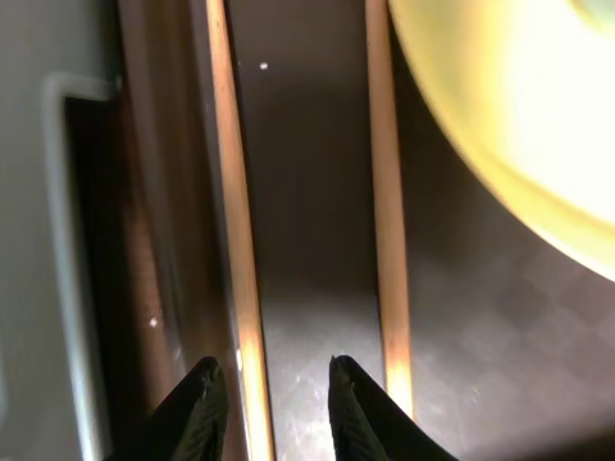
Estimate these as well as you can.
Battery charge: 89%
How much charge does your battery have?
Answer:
89%
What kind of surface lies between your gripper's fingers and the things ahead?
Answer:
It's a dark, slightly shiny surface.
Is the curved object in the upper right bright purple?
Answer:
No, it's pale yellow.
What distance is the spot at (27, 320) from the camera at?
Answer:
82 mm
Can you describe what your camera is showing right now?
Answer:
Two thin, light-brown sticks or strips run lengthwise over a dark surface, with a pale yellow curved object at the upper right. A blurry grey shape fills the left side. Two dark gripper fingertips reach in from the bottom edge.
